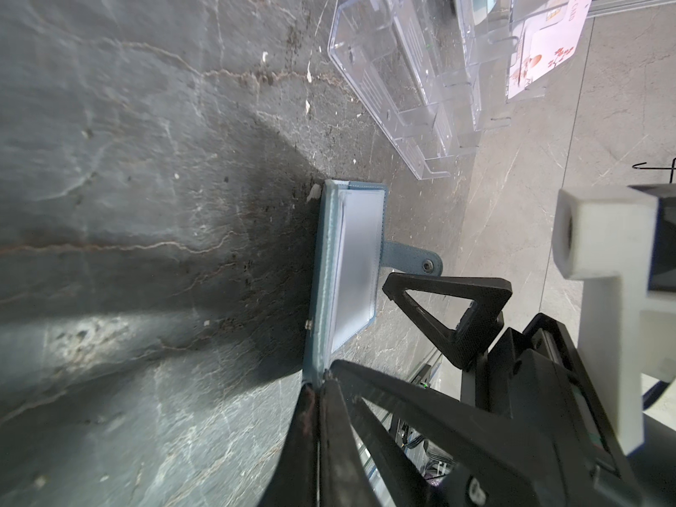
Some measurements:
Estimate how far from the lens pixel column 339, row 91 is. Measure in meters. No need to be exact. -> Approx. 0.15 m
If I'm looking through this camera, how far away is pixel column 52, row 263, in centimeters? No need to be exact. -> Approx. 6 cm
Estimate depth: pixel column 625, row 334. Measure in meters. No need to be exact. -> Approx. 0.11 m
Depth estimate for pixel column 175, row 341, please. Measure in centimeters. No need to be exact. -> Approx. 9 cm
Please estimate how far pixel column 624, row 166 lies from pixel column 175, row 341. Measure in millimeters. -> Approx. 835 mm
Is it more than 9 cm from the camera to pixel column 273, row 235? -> Yes
